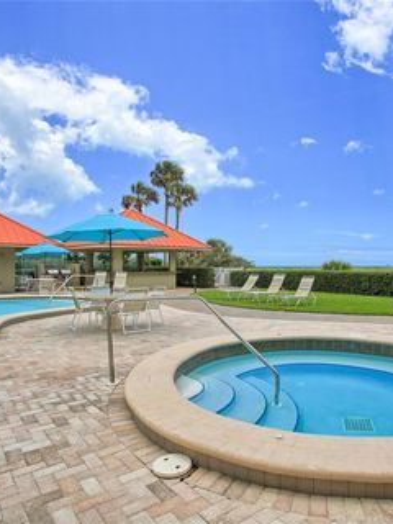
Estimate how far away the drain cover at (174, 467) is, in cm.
283.3
